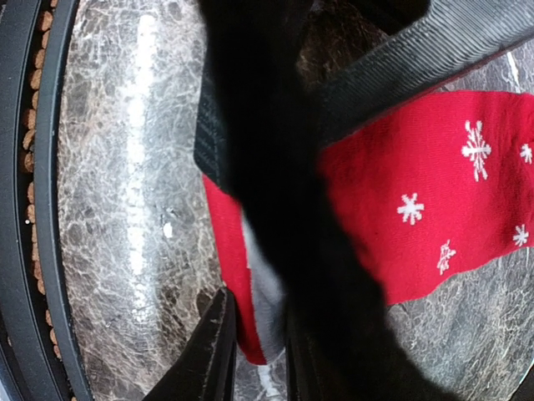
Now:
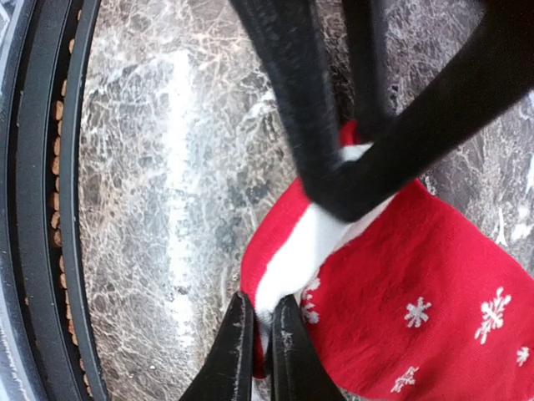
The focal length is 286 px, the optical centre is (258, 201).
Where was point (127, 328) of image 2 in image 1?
[106, 263]
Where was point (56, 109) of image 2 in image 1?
[43, 19]
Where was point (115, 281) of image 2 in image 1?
[96, 205]
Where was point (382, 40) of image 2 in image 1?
moved
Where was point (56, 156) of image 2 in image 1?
[37, 69]
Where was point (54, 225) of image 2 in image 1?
[26, 146]
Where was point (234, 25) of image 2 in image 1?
out of view
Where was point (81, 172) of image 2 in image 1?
[67, 80]
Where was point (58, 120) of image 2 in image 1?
[44, 31]
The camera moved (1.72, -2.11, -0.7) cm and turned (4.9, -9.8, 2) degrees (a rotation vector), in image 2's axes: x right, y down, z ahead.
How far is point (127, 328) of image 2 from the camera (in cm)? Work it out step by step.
In image 1: (106, 263)
Lens distortion: too large to triangulate
Depth by eye ≈ 10.1 cm
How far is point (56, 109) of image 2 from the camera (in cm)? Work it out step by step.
In image 1: (43, 19)
Lens distortion: too large to triangulate
Depth by eye ≈ 10.1 cm
